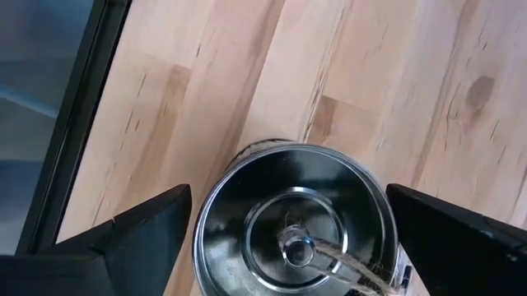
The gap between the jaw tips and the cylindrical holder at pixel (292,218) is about 15 mm.
